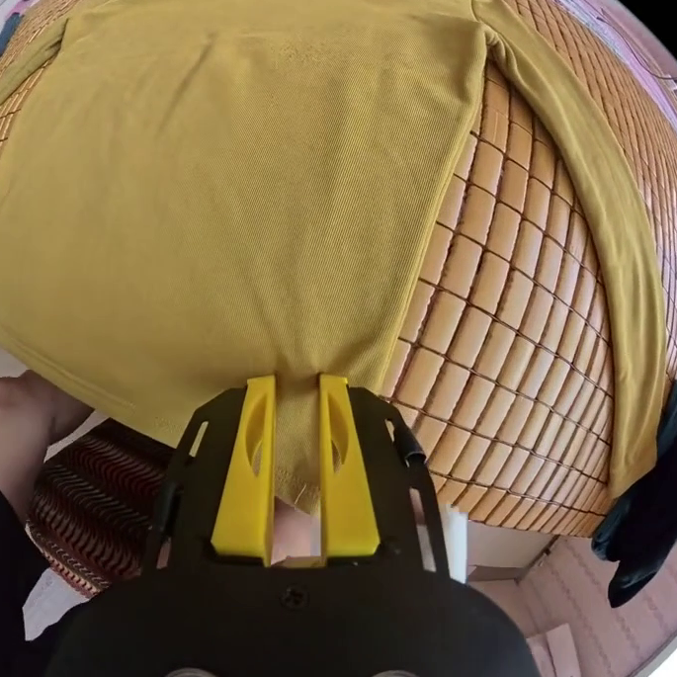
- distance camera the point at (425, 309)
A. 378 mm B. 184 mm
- B
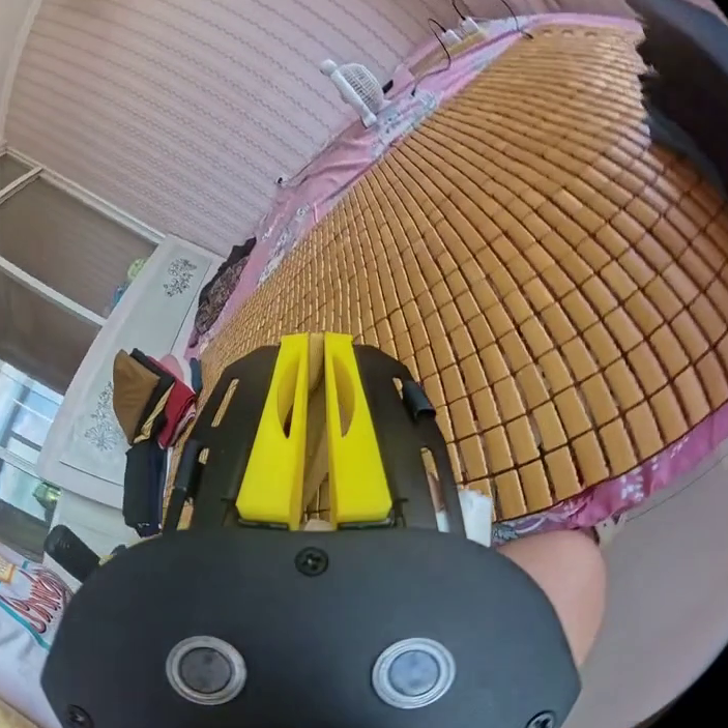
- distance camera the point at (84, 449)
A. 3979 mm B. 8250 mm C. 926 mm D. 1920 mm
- C
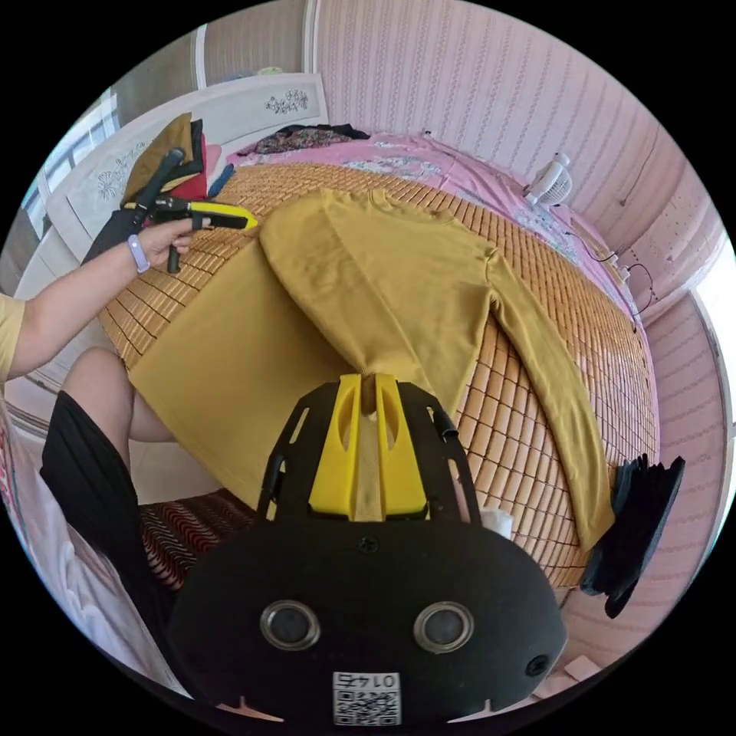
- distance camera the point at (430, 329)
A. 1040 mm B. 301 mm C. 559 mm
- B
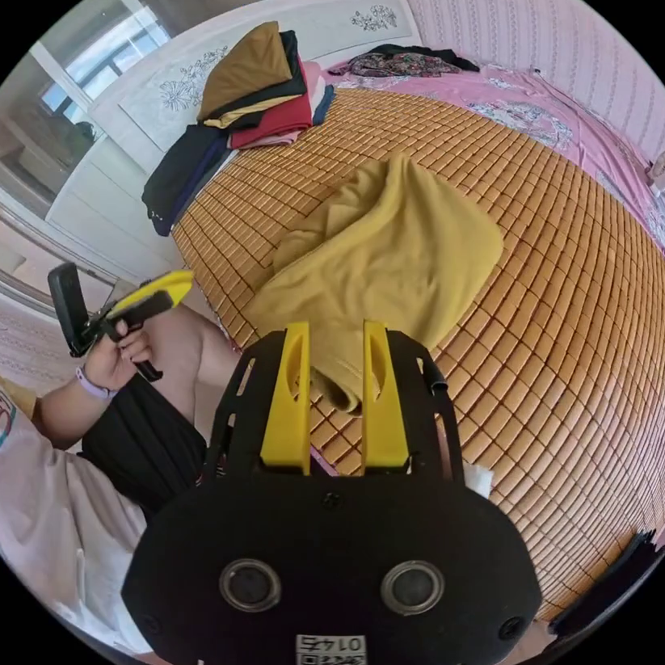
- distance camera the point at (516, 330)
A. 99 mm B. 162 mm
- B
